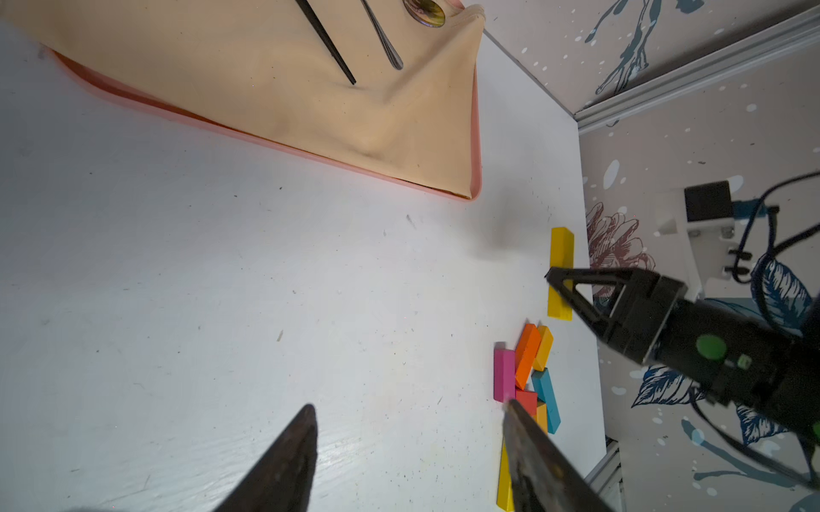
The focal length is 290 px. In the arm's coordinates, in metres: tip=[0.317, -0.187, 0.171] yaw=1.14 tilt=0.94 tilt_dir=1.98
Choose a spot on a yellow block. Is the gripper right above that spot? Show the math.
Yellow block: at (539, 363)
Going straight down, the gripper lands at: (264, 356)
Offset right in the image ≈ 0.381 m
Offset up in the image ≈ -0.047 m
Image right, in the arm's axes = (cos(yaw), sin(yaw)) = (cos(1.14), sin(1.14)) = (0.418, 0.909)
Image up, in the arm's axes = (-sin(yaw), cos(yaw)) = (-0.909, 0.418)
Move = offset right × image right + offset up × image up = 0.381 × (0.418, 0.909) + (-0.047) × (-0.909, 0.418) = (0.202, 0.327) m
Target = tip + move = (0.317, -0.187) + (0.202, 0.327) = (0.519, 0.140) m
Length of the move = √(0.202² + 0.327²) = 0.384 m
Lined up (within 0.02 m)? 0.384 ≥ 0.02, so no
